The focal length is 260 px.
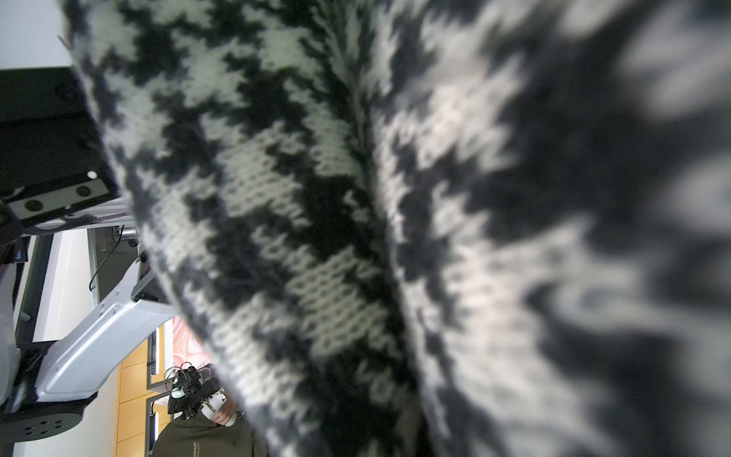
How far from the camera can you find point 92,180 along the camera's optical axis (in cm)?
14.3

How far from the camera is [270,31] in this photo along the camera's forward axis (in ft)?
0.20

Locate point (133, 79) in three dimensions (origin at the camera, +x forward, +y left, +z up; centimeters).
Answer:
(5.8, 5.3, 3.1)

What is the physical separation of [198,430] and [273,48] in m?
1.37

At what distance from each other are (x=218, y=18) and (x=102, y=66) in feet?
0.09

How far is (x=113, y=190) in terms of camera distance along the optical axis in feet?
0.50

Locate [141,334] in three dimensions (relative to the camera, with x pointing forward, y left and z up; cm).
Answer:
(28.0, 24.9, -11.0)

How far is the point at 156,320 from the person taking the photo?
27.4 centimetres

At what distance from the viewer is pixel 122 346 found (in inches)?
11.00

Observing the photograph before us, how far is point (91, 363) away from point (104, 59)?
36.5cm

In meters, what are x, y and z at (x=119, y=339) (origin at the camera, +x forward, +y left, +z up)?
(0.273, 0.266, -0.112)

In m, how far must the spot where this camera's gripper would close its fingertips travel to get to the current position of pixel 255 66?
0.10

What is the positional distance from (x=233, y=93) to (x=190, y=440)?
1368mm

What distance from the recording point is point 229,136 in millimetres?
57

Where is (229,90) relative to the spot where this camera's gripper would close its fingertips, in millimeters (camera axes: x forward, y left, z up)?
(-38, 32, 79)

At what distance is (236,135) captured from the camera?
0.187 feet

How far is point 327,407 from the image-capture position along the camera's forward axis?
61mm

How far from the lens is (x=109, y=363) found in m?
0.28

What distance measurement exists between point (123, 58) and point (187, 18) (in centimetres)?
1.7

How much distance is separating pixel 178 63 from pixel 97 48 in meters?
0.02
